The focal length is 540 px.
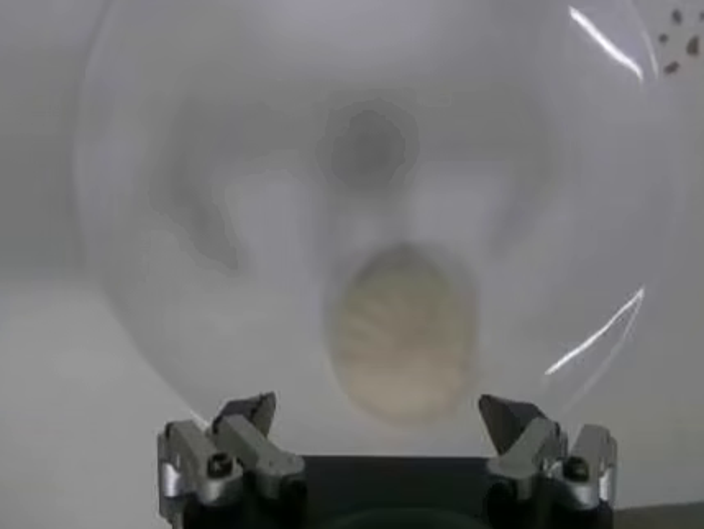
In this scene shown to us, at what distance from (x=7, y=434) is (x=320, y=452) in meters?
0.170

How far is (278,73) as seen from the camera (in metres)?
0.289

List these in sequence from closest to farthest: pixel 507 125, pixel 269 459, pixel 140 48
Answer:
pixel 269 459
pixel 140 48
pixel 507 125

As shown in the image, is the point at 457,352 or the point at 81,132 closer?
the point at 81,132

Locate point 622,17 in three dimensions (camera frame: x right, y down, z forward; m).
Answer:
(0.157, -0.143, 0.313)

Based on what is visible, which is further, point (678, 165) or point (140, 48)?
point (678, 165)

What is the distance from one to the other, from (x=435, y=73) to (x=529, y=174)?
7.9 centimetres

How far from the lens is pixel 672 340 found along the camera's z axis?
0.337 meters

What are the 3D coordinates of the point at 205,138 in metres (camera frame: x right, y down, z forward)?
(-0.077, -0.066, 0.286)

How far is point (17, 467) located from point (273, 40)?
0.267 metres

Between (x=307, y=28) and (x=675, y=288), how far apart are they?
0.271 meters

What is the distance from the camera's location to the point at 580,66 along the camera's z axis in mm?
307

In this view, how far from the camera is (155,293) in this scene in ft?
0.949

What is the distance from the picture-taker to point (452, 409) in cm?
31.8

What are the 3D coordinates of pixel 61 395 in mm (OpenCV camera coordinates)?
(-157, 70, 287)

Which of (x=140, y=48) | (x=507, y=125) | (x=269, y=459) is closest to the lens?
(x=269, y=459)

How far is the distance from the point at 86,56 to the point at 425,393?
259 millimetres

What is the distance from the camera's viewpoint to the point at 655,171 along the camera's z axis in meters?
0.322

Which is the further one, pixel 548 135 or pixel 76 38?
pixel 548 135

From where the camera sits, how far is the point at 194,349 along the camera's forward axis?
0.295m

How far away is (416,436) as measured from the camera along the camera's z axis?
317mm

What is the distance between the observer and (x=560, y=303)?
32.3cm

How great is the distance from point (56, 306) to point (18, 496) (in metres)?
0.107
